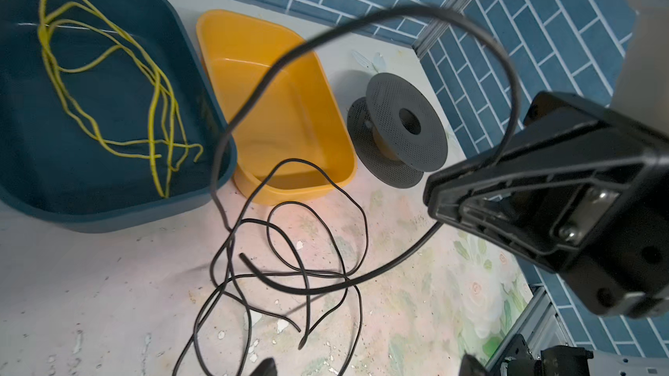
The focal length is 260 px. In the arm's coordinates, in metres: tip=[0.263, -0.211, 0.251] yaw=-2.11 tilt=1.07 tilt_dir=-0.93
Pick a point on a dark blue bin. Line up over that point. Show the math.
Dark blue bin: pixel (65, 181)
Spot straight below the gripper: (227, 366)
Offset right in the picture ~ -0.170 m
Offset up in the picture ~ 0.144 m
Picture right, in the arm's axes = (cos(yaw), sin(yaw)) = (cos(-2.11), sin(-2.11)) = (-0.513, -0.858)
Picture up, in the arm's axes = (-sin(yaw), cos(yaw)) = (0.858, -0.513)
Move = offset right * picture right + offset up * picture up = -0.170 * (-0.513, -0.858) + 0.144 * (0.858, -0.513) = (0.211, 0.072) m
Goal = tip + move = (0.263, -0.211) + (0.211, 0.072) = (0.474, -0.139) m
Distance to move = sqrt(0.211**2 + 0.072**2) = 0.223 m
Lined up before moving (within 0.02 m)? 0.223 >= 0.02, so no
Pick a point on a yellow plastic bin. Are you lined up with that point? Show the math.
Yellow plastic bin: pixel (294, 126)
Spot straight below the gripper: (227, 366)
Offset right in the picture ~ 0.026 m
Offset up in the picture ~ 0.311 m
Picture right, in the arm's axes = (cos(yaw), sin(yaw)) = (cos(-2.11), sin(-2.11)) = (-0.513, -0.858)
Picture up, in the arm's axes = (-sin(yaw), cos(yaw)) = (0.858, -0.513)
Move = offset right * picture right + offset up * picture up = 0.026 * (-0.513, -0.858) + 0.311 * (0.858, -0.513) = (0.254, -0.182) m
Goal = tip + move = (0.263, -0.211) + (0.254, -0.182) = (0.517, -0.393) m
Distance to move = sqrt(0.254**2 + (-0.182)**2) = 0.312 m
Lined up (within 0.02 m)? 0.312 >= 0.02, so no
